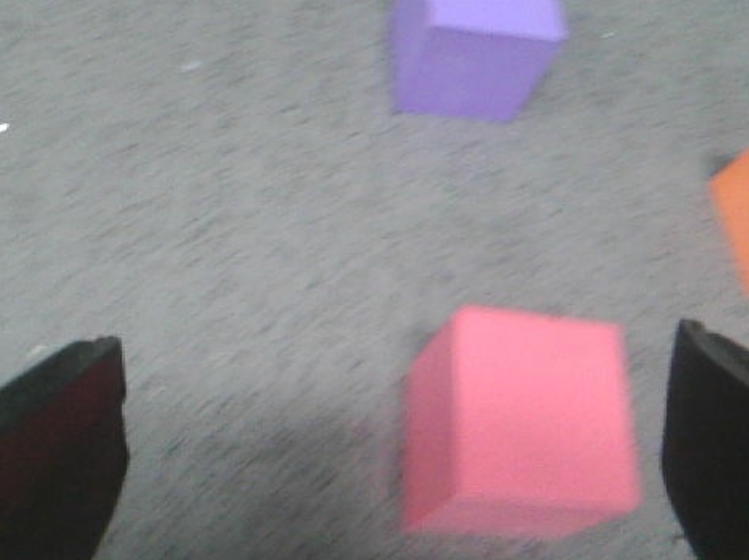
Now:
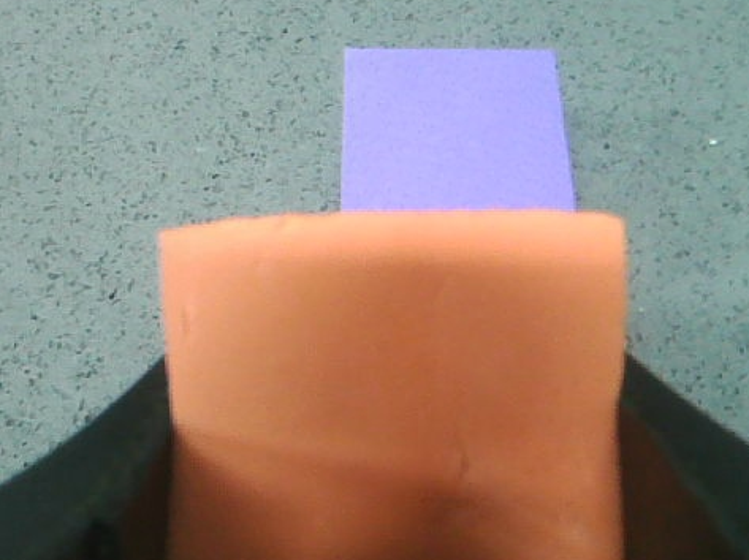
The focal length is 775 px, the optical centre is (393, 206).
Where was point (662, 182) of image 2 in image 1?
[576, 54]
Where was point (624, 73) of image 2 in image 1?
out of view
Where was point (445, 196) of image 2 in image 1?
[483, 12]
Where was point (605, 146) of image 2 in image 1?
hidden
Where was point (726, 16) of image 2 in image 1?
out of view
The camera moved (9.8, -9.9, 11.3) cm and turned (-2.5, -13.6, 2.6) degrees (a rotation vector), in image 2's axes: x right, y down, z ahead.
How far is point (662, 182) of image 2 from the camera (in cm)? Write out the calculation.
Same point in image 1: (576, 54)
Lens distortion: small
With the camera's turn undone = (576, 54) rotated by (2.5, 13.6, -2.6) degrees = (780, -11)
Parallax in y = -11 - 182 = -193 px
Pixels from centre = -11 - 206 = -217 px
Depth = (focal length * move down - pixels from centre * move ahead) / parallax = (775 * (-9.9) - (-217) * 11.3) / (-193) = (-7672.5 - (-2452.1)) / (-193) = -5220.4 / (-193) = 27.0 cm
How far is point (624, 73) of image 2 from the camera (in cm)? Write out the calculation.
Same point in image 1: out of view, so can't triangulate
Depth by eye ~ 29.2 cm
